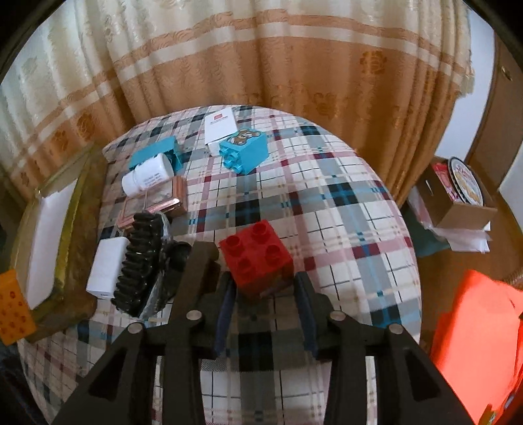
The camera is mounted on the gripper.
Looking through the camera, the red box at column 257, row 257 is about 10.4 centimeters away.
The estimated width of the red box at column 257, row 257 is 3.1 centimeters.
